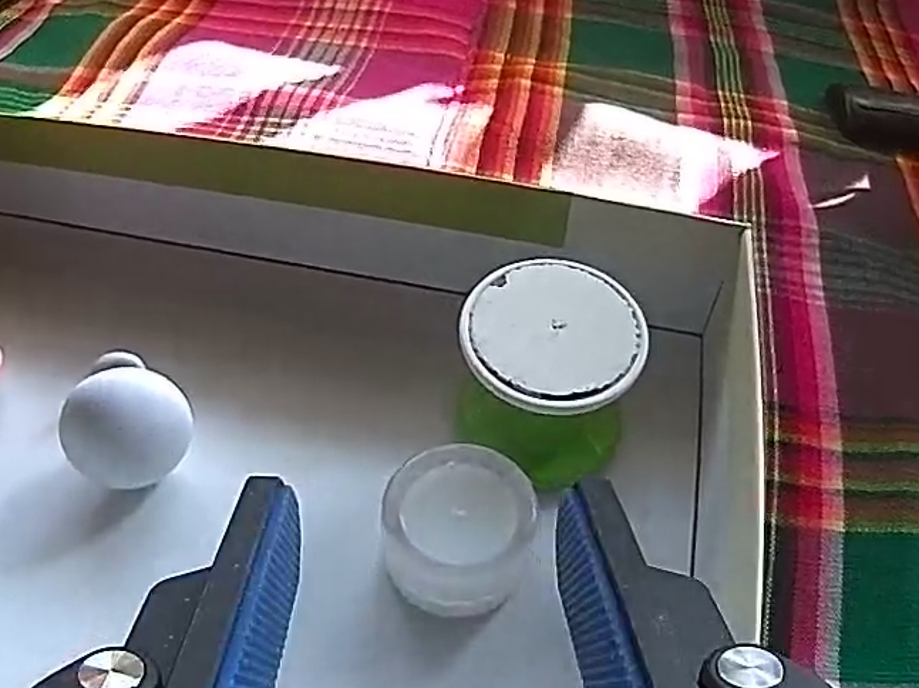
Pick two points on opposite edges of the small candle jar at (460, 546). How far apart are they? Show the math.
Real size ≈ 3.2 cm
Opposite edges: (460, 442), (460, 619)
Size in the image = 619 - 442 = 177 px
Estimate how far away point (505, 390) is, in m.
0.15
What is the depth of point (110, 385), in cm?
15.4
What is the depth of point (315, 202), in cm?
19.3
